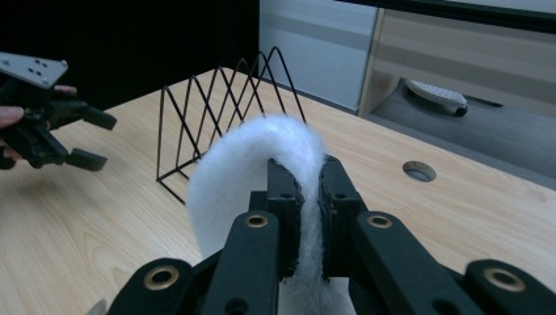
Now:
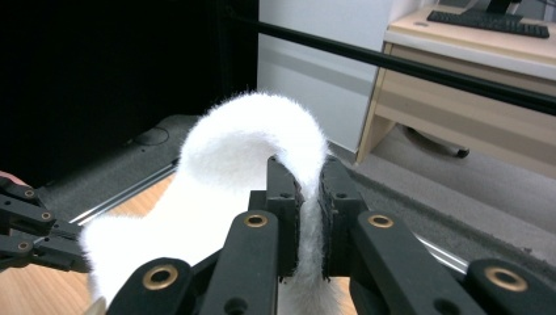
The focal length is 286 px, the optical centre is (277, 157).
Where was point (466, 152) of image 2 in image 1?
[464, 111]
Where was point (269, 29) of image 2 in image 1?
out of view
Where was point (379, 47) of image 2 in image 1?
out of view
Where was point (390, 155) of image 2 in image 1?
[389, 115]
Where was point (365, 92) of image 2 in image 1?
[363, 47]
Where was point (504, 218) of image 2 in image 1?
[500, 164]
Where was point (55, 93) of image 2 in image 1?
[69, 51]
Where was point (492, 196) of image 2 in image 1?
[489, 147]
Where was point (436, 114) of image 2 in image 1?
[431, 63]
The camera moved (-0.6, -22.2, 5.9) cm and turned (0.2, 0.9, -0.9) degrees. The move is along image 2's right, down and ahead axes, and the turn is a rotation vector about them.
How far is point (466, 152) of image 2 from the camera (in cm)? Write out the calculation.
In image 1: (464, 111)
Lens distortion: small
Corrected for the turn = (464, 111) rotated by (-0.2, -0.9, 0.9) degrees = (458, 115)
Disparity in y = 115 - 152 = -37 px
Pixels from centre = 115 - 157 = -42 px
Depth = (focal length × move down - pixels from centre × move ahead) / disparity = (286 × (-22.2) - (-42) × 5.9) / (-37) = (-6349.2 - (-247.8)) / (-37) = -6101.4 / (-37) = 164.9 cm
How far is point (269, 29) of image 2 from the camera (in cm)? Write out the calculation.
In image 1: out of view, so can't triangulate
Depth ≈ 115.8 cm
